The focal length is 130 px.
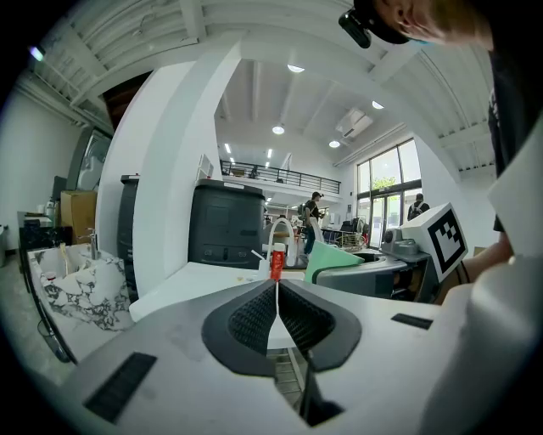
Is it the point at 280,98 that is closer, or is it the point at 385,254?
the point at 385,254

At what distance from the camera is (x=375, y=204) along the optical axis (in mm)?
4928

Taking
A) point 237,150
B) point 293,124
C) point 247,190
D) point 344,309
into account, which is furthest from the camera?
point 237,150

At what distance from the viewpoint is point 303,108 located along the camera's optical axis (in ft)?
13.827

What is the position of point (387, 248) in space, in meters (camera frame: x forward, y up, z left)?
(0.143, -0.044, -0.160)

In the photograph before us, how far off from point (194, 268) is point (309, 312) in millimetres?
745

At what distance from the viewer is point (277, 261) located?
0.655 m

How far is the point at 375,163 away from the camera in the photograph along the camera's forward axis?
4.708 m

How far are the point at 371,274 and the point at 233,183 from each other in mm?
815

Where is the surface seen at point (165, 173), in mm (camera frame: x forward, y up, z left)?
(467, 199, 494)

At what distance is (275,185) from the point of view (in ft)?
21.451

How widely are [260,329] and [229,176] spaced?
6.727m

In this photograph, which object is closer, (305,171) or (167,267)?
(167,267)

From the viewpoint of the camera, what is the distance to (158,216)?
1.525 feet

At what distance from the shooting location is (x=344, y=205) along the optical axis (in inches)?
256.95

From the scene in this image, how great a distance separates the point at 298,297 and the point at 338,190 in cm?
797.3

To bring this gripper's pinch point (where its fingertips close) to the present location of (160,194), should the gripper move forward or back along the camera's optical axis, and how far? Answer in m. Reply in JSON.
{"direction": "forward", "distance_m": 0.356}

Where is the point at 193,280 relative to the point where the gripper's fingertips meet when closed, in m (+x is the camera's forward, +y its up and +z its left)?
(0.383, -0.234, 0.368)

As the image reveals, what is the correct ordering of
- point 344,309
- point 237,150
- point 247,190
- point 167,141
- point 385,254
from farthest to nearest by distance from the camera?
point 237,150
point 247,190
point 167,141
point 385,254
point 344,309

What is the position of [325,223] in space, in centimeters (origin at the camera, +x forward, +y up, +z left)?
(694.4, -36.6, -294.0)

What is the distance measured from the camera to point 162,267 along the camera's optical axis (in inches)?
18.27

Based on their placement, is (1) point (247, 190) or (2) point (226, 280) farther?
(1) point (247, 190)

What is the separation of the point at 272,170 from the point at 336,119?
3.841 m

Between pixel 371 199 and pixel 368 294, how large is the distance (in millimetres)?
6752

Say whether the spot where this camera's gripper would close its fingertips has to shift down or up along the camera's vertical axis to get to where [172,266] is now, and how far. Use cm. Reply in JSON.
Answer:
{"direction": "down", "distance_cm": 19.6}

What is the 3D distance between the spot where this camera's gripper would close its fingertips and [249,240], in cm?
81.2

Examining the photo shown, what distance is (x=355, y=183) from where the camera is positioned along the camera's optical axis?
5.920 m
